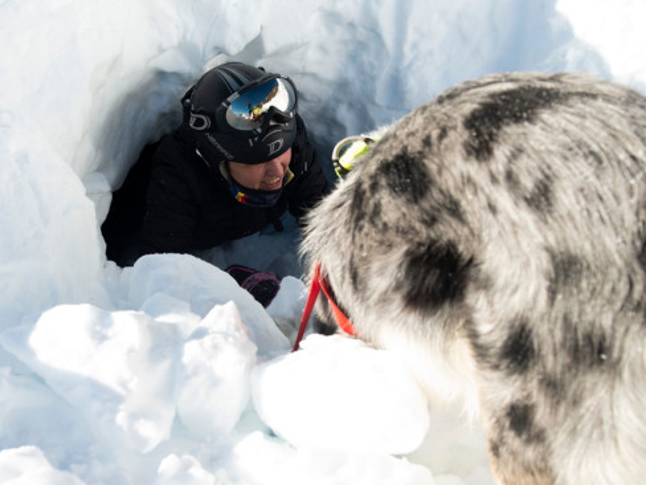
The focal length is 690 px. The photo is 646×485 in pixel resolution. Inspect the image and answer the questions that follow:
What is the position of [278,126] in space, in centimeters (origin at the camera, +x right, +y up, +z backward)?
(-22, 56, -334)

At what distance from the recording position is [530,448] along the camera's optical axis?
133 cm

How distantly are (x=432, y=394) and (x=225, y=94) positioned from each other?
2.03m

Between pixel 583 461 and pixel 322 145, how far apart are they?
10.5 feet

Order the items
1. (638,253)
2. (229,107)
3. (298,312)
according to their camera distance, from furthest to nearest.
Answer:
1. (229,107)
2. (298,312)
3. (638,253)

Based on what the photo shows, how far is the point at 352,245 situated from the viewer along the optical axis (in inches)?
65.0

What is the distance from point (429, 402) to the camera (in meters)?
1.69

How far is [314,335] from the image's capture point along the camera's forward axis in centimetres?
183

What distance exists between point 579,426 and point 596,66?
2.37 meters

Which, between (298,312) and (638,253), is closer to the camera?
(638,253)

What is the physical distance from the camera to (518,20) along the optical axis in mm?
3548

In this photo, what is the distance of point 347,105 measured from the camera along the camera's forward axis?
391 centimetres

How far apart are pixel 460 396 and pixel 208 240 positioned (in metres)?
2.51

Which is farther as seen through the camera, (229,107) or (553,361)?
(229,107)

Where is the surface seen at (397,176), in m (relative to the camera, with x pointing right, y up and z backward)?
(0.16, 0.14, -1.53)

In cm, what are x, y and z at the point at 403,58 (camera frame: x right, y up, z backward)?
(41, 95, -359)

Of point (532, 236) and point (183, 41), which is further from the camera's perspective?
point (183, 41)

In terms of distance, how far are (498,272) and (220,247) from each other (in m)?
3.05

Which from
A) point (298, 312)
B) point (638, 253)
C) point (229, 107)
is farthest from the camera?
point (229, 107)

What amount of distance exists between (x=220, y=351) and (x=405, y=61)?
240 cm

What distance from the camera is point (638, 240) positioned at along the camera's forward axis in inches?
48.9

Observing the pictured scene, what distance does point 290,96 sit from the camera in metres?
3.34

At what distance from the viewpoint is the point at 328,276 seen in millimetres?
1820
